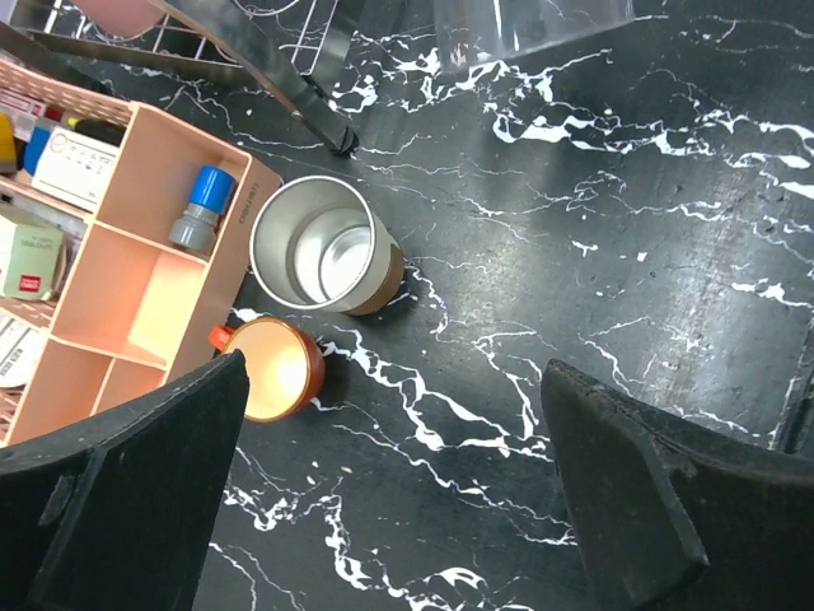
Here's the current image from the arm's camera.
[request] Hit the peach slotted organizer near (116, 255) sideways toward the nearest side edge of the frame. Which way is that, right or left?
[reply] left
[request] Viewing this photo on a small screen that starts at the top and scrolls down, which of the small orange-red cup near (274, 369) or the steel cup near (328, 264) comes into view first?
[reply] the steel cup
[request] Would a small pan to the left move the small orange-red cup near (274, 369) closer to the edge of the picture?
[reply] no
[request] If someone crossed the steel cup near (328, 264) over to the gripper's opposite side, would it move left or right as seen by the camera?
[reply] right
